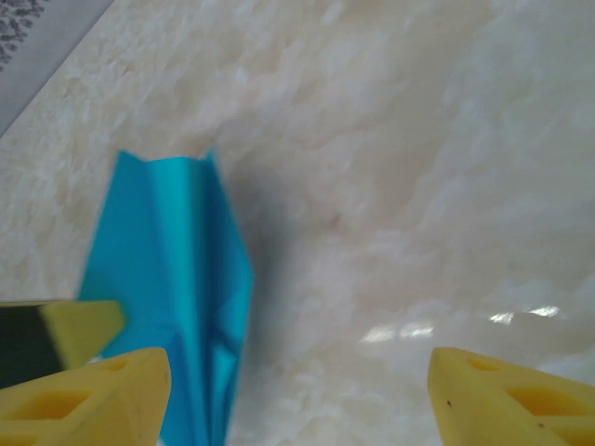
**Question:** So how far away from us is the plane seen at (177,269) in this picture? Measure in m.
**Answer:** 0.186

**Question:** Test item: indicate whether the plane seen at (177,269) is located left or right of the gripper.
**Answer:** left

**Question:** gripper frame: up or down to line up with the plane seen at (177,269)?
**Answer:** down

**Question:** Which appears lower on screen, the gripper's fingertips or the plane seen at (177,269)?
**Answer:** the gripper's fingertips

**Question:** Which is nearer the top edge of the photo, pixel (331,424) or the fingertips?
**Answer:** the fingertips

